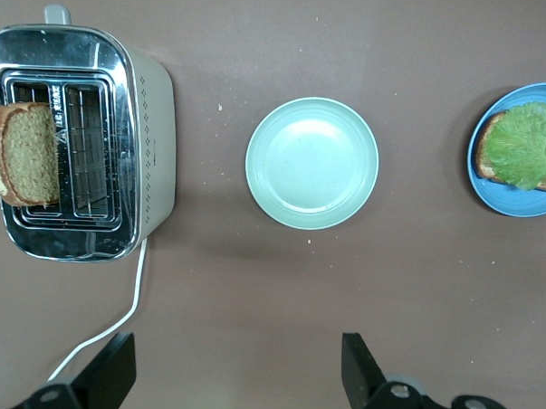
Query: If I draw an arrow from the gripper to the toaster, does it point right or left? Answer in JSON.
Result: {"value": "left"}
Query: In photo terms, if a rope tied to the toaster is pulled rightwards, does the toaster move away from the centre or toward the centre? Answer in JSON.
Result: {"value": "toward the centre"}
